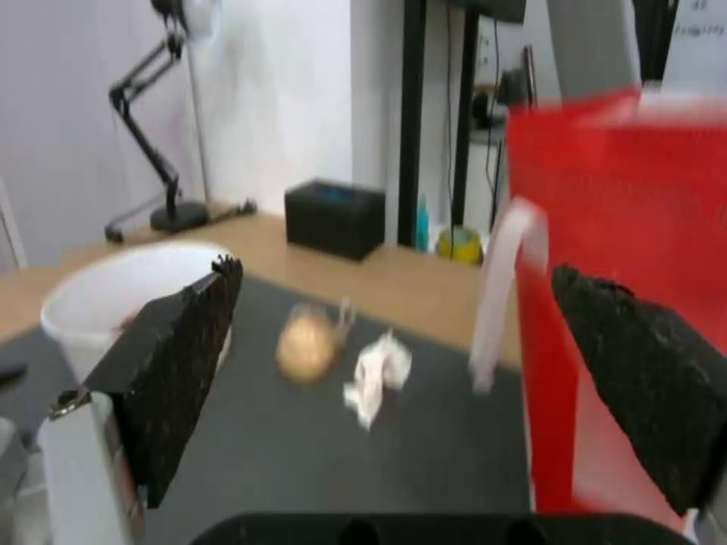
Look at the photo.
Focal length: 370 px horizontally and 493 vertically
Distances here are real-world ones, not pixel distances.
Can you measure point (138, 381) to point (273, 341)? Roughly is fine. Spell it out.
Twenty inches
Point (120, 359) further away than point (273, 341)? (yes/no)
No
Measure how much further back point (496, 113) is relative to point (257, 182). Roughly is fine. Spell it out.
Thirty-nine inches
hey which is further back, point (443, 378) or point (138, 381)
Point (443, 378)
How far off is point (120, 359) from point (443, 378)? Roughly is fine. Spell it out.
Eighteen inches
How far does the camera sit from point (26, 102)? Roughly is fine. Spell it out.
Thirty-nine inches
